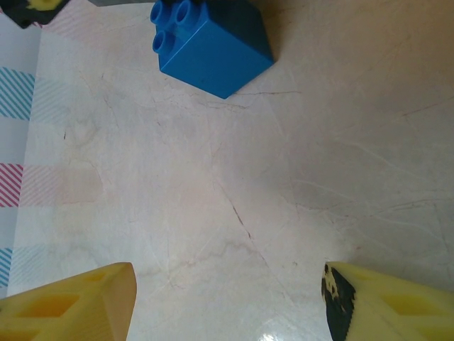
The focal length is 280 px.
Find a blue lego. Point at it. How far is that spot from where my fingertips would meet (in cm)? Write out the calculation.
Where the fingertips would meet: pixel (228, 276), depth ≈ 9.3 cm
Blue lego: pixel (211, 45), depth ≈ 10.6 cm
Forward = object depth − fingertip depth = 10.6 − 9.3 = 1.3 cm
Right of the fingertips ≈ -0.6 cm
Down from the fingertips ≈ -8.3 cm
Total distance = √(forward² + right² + down²) = √(1.3² + (-0.6)² + (-8.3)²) = 8.4 cm
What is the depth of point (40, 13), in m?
0.18
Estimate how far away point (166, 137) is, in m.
0.18
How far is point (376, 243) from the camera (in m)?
0.09
